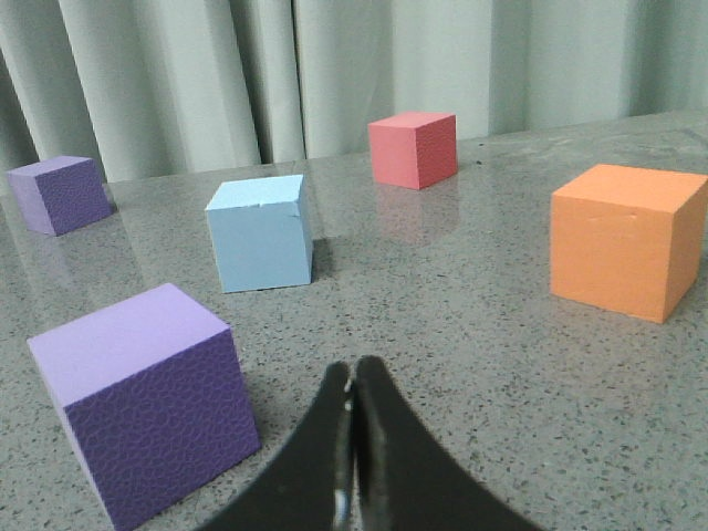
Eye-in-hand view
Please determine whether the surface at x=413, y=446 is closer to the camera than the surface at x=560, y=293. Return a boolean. True
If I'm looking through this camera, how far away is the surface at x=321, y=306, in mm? ~338 mm.
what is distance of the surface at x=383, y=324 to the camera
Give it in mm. ~310 mm.
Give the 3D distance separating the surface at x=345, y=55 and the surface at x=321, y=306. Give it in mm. ~418 mm.
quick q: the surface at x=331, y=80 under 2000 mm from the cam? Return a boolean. True
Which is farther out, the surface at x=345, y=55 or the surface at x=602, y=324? The surface at x=345, y=55.
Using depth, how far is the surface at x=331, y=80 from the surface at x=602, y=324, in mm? ~469 mm.
